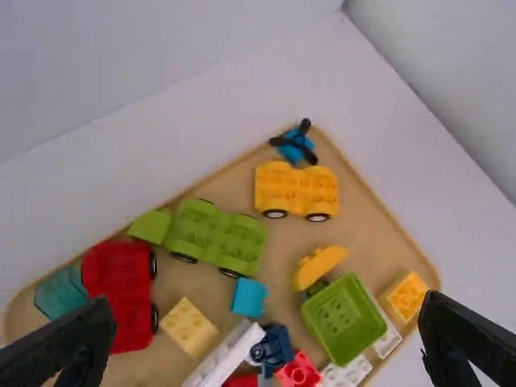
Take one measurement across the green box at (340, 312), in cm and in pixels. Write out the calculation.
Physical span ~ 6.8 cm
Edges: (323, 288), (366, 349)
Span in the image = sqrt((366 - 323)**2 + (349 - 288)**2) = 75 px
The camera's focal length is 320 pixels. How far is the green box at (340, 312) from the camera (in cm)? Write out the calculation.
Distance = focal length * physical span / span in the image = 320 * 6.8 / 75 = 29.0 cm
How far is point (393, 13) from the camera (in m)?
0.454
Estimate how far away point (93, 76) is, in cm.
30.3
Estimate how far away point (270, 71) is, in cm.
42.6
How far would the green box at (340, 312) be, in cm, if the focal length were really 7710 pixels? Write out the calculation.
Distance = focal length * physical span / span in the image = 7710 * 6.8 / 75 = 699.0 cm
